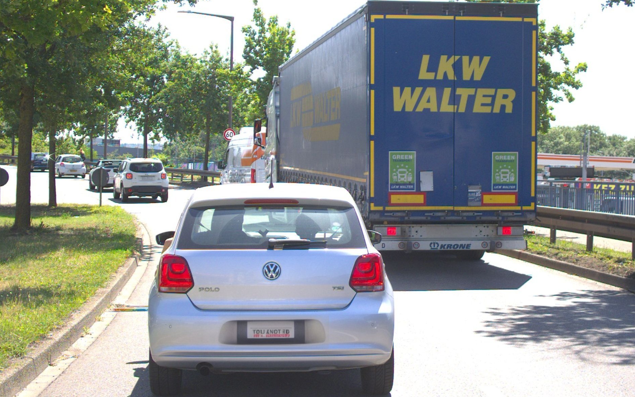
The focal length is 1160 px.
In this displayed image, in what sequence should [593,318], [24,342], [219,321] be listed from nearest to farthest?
[219,321] < [24,342] < [593,318]

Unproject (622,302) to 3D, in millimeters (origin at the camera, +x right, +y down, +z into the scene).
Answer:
(3653, 1239, 13880)

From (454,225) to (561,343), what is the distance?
9.85 meters

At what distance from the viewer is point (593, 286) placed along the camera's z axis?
15634 millimetres

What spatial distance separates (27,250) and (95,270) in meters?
3.72

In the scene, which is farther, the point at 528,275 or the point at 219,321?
the point at 528,275

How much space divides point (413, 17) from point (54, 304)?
7.40 meters

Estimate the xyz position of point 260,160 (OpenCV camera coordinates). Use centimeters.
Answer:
(-191, -126, 3892)

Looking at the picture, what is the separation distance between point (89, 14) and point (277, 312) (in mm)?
7579

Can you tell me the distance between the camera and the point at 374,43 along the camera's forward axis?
16850mm

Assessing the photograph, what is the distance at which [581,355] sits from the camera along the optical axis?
388 inches

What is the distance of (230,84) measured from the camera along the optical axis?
60.7 meters

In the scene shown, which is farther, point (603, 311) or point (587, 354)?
point (603, 311)

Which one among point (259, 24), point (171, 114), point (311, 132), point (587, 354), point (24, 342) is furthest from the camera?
point (171, 114)

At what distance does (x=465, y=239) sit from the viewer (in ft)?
56.4

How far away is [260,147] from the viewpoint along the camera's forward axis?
39368mm

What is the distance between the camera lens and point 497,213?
55.9 ft

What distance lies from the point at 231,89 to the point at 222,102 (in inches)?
78.6

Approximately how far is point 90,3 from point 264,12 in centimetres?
3674

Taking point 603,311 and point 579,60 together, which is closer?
point 603,311

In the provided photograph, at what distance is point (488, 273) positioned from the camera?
17.4 meters

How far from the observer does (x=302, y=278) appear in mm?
7329

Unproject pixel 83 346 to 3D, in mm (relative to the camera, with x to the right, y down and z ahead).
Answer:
(-2103, 1325, 10401)
